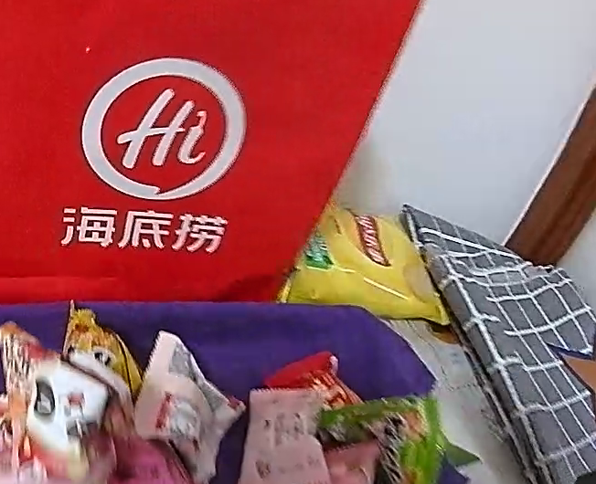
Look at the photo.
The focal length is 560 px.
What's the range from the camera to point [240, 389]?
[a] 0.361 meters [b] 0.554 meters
a
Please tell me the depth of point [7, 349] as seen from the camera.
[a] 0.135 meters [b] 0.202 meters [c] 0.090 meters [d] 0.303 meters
b
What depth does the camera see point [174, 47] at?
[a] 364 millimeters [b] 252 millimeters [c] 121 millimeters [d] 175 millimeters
b
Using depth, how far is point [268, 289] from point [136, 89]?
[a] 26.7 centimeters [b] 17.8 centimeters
b
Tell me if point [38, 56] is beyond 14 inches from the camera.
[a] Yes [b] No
b
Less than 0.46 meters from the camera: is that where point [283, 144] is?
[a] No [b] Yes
b
